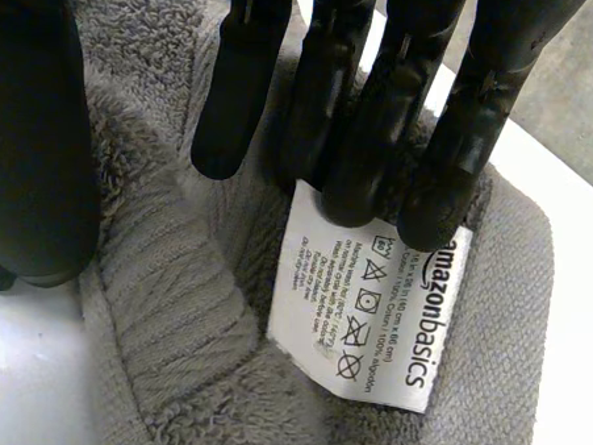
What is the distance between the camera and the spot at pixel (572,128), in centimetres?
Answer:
Maybe 54.8 centimetres.
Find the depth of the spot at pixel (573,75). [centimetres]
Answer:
54.6 centimetres, roughly.
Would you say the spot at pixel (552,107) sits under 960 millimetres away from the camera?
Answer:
Yes
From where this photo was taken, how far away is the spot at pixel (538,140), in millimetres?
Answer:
571 millimetres.
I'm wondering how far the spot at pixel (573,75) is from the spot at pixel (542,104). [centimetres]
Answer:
About 3.9 centimetres apart.
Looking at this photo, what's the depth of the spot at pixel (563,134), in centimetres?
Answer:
It's about 55.4 centimetres away.
